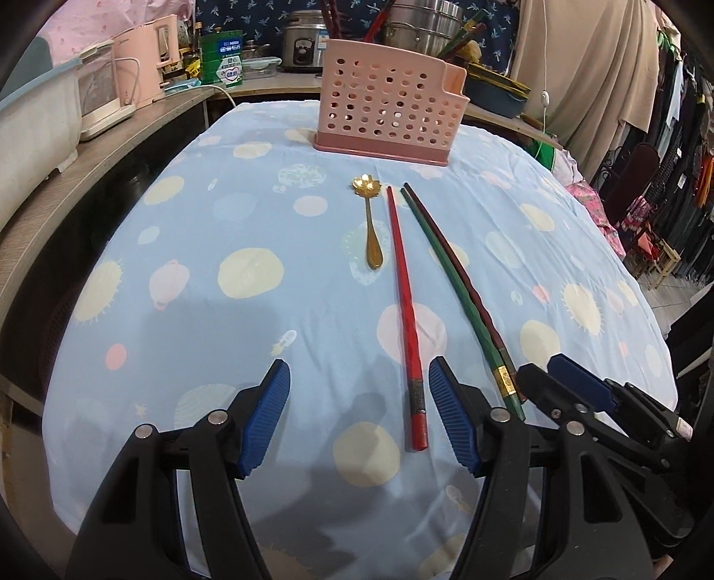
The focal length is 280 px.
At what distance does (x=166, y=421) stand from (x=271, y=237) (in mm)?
151

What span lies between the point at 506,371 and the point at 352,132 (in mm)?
299

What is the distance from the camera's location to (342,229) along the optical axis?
0.720 ft

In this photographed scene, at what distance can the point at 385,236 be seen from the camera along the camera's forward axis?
8.72 inches

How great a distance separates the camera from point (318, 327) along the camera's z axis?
0.162m

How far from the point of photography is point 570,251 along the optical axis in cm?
25.8

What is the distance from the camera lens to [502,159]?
42.0 cm

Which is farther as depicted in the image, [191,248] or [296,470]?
[191,248]

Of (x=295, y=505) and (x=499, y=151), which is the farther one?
(x=499, y=151)

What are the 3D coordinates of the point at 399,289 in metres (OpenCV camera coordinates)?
(0.029, 0.000, 0.187)

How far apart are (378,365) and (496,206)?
0.243 m

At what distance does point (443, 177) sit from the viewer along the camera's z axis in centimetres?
30.3

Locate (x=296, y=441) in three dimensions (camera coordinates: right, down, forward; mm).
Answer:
(-31, 76, 119)

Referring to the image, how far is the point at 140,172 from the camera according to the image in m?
0.419

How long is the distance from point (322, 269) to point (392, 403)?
0.101 metres

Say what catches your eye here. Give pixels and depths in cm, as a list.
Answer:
- red chopstick [404, 312]: 17.5 cm
- desk [201, 250]: 18.6 cm

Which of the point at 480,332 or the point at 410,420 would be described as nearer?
the point at 410,420

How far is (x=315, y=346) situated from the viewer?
0.505 feet
